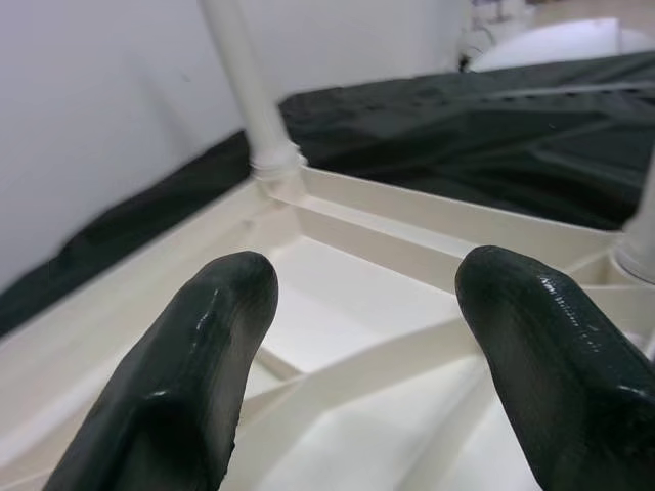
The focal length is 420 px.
What's the range from the camera to the point at (x=574, y=320)? Roughly is fine. Answer in a sentence.
=> The depth is 65 millimeters.
What's the z-distance of the point at (x=178, y=333) from the camera? Roughly is fine. Tell me briefly.
=> Close to 64 millimeters.
Camera-wise, the point at (x=220, y=218) or the point at (x=117, y=381), which is closer? Tell me briefly.
=> the point at (x=117, y=381)
I'm trying to figure out if the point at (x=363, y=119) or the point at (x=215, y=470) is closer to the camera. Which? Tell me briefly.
=> The point at (x=215, y=470), by the look of it.
Quick check: how far is the point at (x=220, y=218) from the point at (x=117, y=381)? Roughly is fine. Tell me briefly.
=> 306 millimeters or so.
